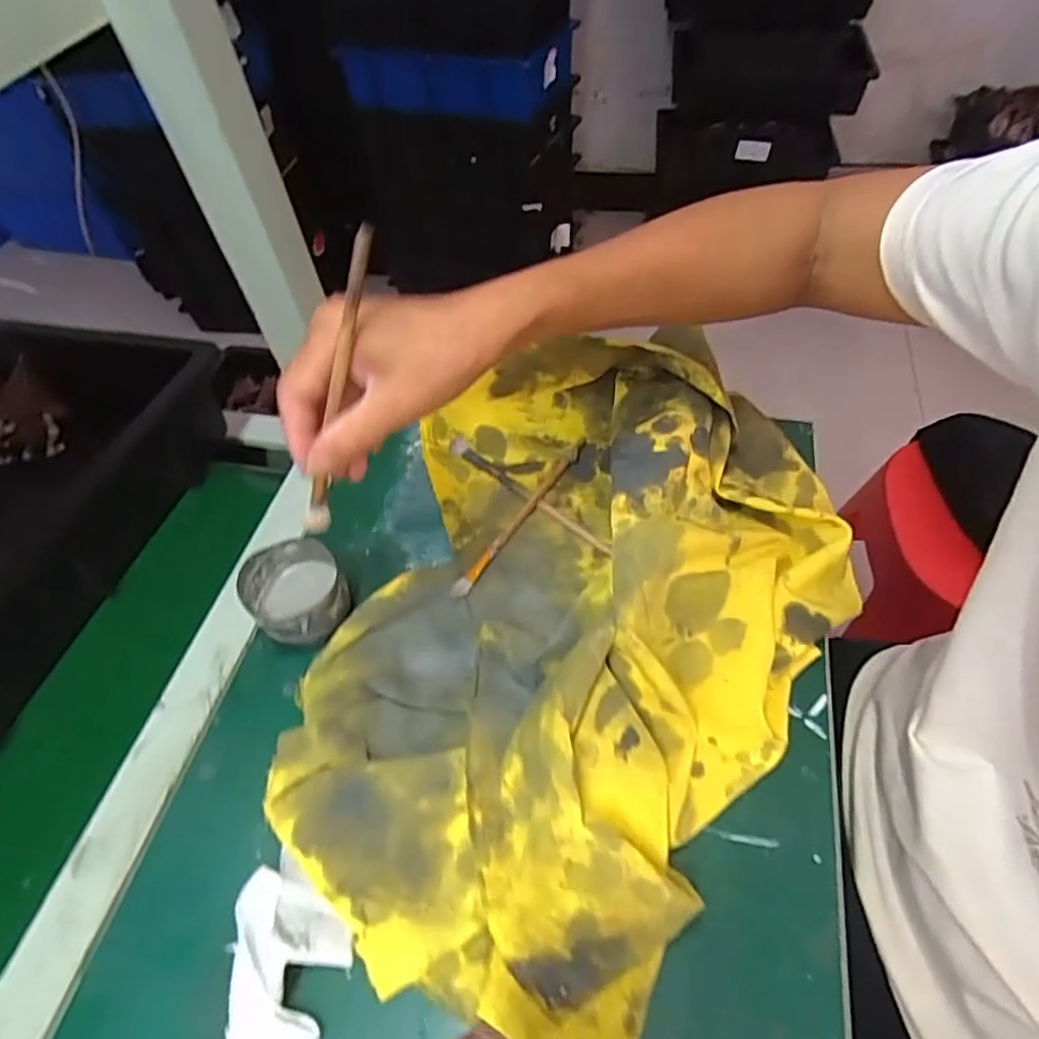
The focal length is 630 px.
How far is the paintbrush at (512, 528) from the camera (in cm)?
49.6
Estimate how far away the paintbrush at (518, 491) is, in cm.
51.4
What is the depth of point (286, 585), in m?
0.422
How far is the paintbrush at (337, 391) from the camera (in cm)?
30.7
